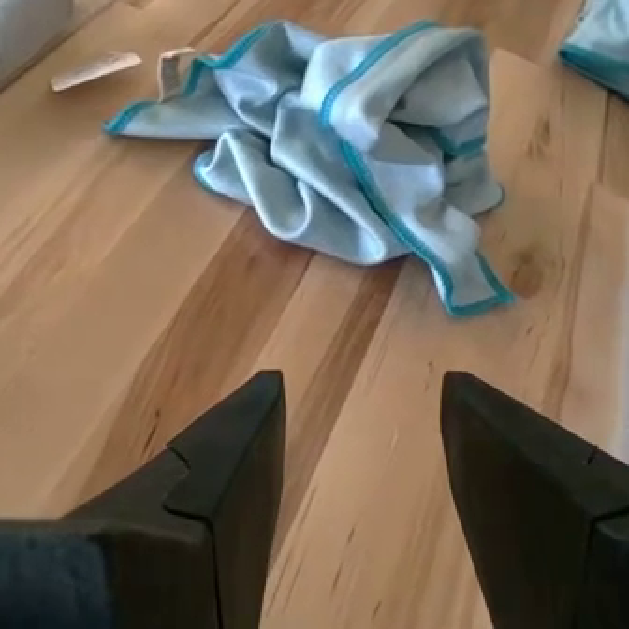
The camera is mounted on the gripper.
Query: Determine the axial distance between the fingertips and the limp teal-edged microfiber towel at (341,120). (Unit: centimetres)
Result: 20.3 cm forward.
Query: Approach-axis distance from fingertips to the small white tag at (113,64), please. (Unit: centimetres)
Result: The small white tag at (113,64): 27.3 cm.
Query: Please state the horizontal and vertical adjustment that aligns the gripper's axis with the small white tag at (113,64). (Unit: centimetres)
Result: Shift 12.7 cm left and 6.3 cm up.
